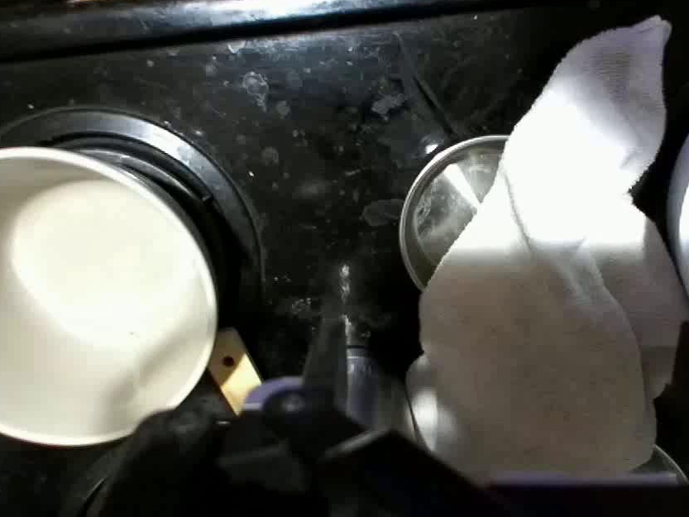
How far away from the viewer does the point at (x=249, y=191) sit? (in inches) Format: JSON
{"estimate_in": 15.3}

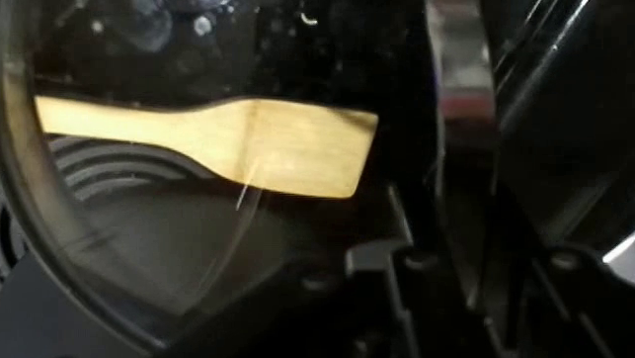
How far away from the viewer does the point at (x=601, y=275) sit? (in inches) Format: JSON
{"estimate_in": 4.9}

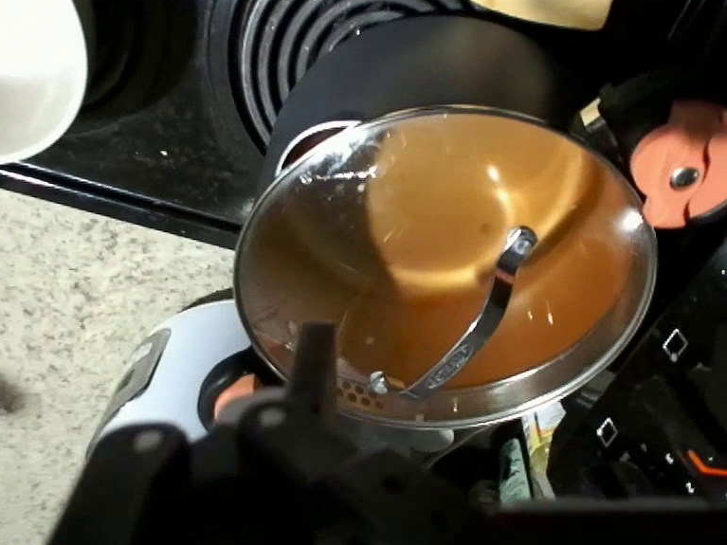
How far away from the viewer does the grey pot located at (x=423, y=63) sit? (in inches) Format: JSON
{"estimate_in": 13.9}

